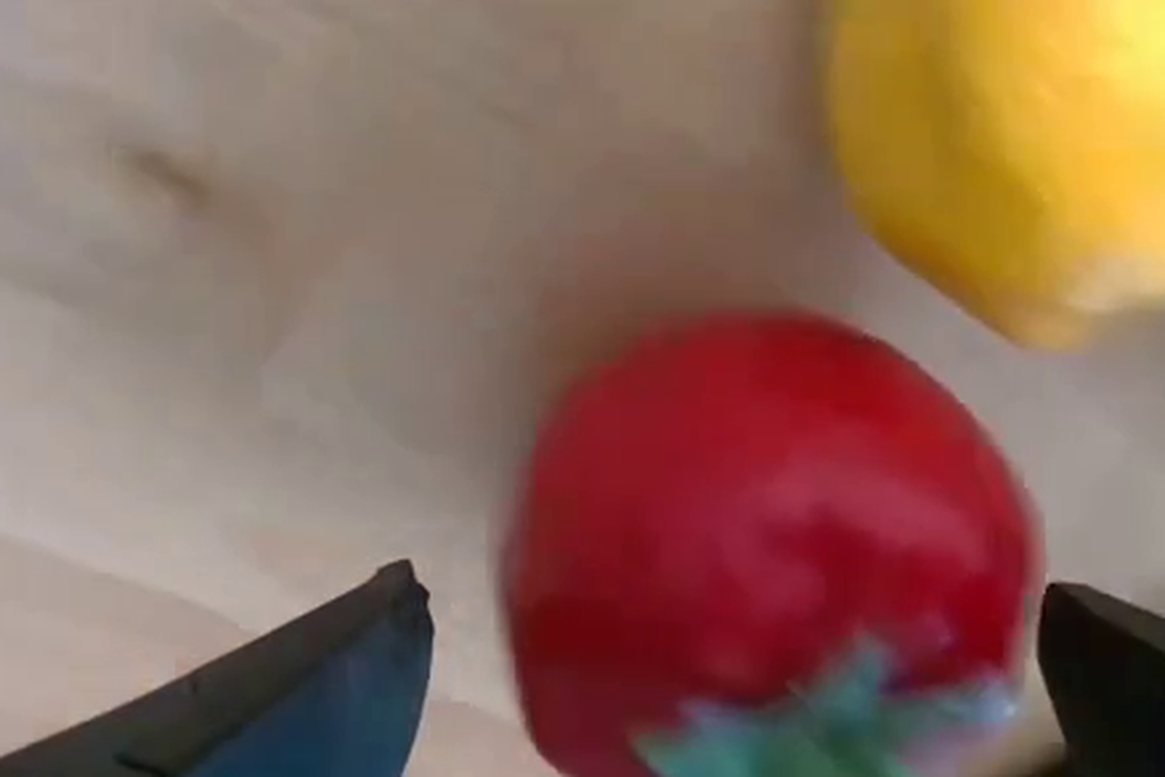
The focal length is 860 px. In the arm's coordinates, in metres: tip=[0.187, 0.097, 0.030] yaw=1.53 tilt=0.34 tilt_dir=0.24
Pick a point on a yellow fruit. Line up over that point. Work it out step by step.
Yellow fruit: at (1113, 125)
Going straight down, the gripper lands at: (753, 609)
Error right in the image ~ 0.025 m
Error up in the image ~ 0.061 m
Image right, in the arm's axes = (cos(yaw), sin(yaw)) = (cos(1.53), sin(1.53)) = (0.041, 0.999)
Image up, in the arm's axes = (-sin(yaw), cos(yaw)) = (-0.999, 0.041)
Move = error right * image right + error up * image up = 0.025 * (0.041, 0.999) + 0.061 * (-0.999, 0.041) = (-0.060, 0.027) m
Goal = tip + move = (0.187, 0.097) + (-0.060, 0.027) = (0.127, 0.124) m
Distance to move = sqrt((-0.060)**2 + 0.027**2) = 0.066 m
Lined up before moving (within 0.02 m)? 0.066 >= 0.02, so no
